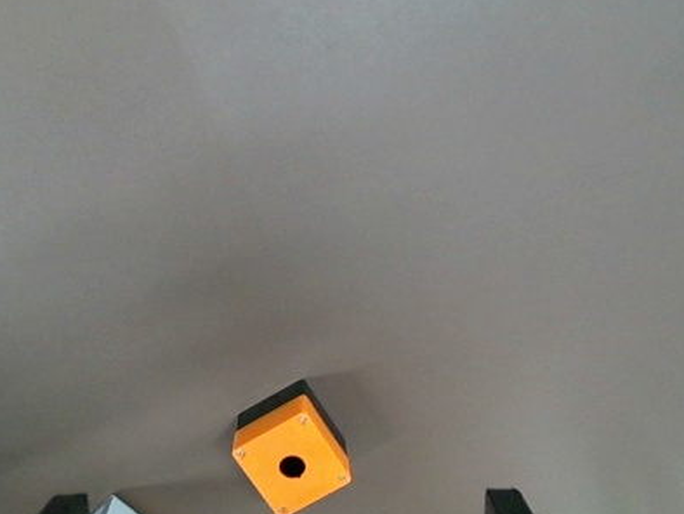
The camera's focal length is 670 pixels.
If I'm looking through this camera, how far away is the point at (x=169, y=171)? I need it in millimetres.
The point at (x=169, y=171) sits about 541 mm away.
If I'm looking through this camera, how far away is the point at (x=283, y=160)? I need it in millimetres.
The point at (x=283, y=160) sits about 544 mm away.
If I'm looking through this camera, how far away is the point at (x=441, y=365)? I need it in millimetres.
The point at (x=441, y=365) sits about 604 mm away.
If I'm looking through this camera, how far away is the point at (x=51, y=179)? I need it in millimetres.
The point at (x=51, y=179) sits about 536 mm away.
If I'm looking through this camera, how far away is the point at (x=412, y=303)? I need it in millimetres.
The point at (x=412, y=303) sits about 586 mm away.
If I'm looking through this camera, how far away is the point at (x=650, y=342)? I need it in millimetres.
The point at (x=650, y=342) sits about 611 mm away.
